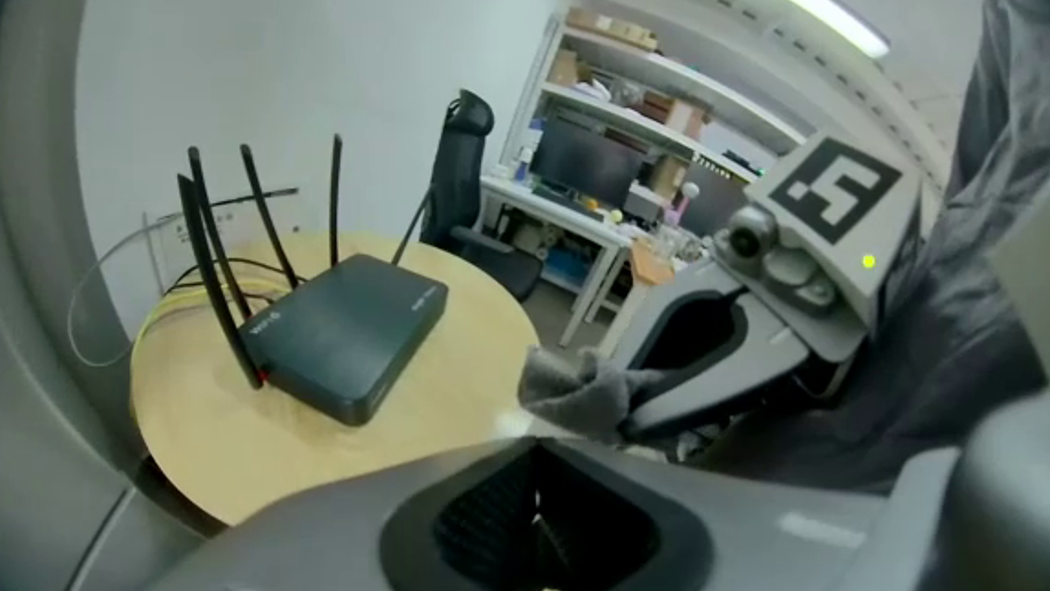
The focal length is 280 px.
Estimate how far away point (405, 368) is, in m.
0.32
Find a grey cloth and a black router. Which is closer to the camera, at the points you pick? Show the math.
Grey cloth: pixel (588, 401), depth ≈ 11.9 cm
Black router: pixel (339, 339), depth ≈ 26.2 cm
Comparison: 11.9 < 26.2
Closer to the camera: grey cloth
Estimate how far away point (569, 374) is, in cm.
12.4
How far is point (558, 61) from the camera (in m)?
1.43
